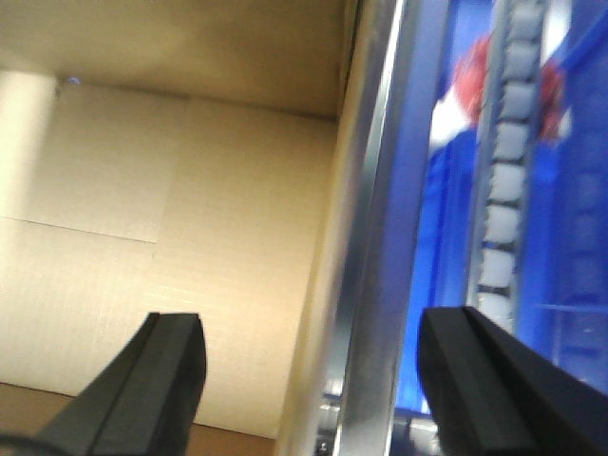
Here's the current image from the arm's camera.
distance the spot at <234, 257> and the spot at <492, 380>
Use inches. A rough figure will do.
Around 12 in, point to point.
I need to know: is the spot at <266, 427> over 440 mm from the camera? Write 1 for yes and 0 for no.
0
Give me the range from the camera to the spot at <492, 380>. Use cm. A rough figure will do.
Its depth is about 9 cm.
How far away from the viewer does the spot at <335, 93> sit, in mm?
Approximately 340 mm.
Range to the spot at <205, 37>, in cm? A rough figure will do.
Roughly 29 cm from the viewpoint.
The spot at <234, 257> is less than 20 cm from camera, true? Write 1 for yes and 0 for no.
0
